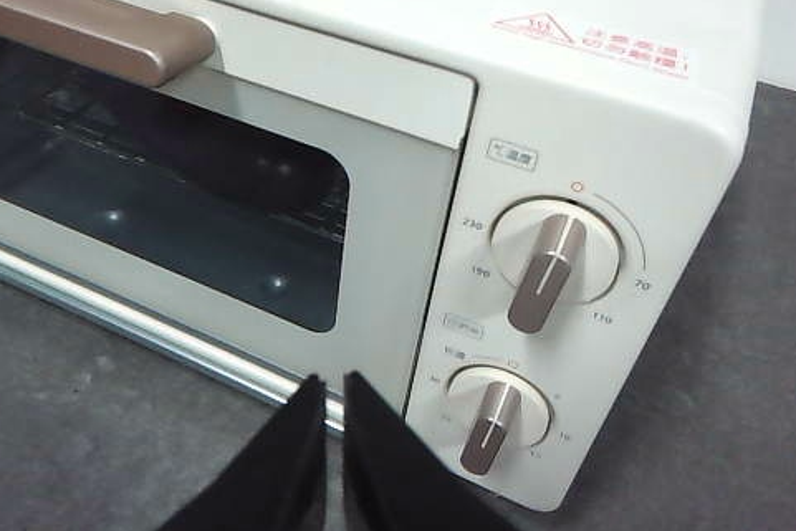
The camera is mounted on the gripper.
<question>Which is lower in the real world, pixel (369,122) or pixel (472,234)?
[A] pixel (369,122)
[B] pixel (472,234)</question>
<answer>[B] pixel (472,234)</answer>
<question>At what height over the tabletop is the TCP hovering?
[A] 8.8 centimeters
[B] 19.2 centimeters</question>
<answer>[B] 19.2 centimeters</answer>
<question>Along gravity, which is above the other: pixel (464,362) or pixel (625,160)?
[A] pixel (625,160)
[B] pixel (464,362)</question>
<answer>[A] pixel (625,160)</answer>
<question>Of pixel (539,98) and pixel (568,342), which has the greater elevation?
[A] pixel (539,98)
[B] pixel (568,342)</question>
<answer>[A] pixel (539,98)</answer>
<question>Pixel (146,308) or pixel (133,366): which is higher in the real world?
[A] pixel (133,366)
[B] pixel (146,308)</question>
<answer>[B] pixel (146,308)</answer>
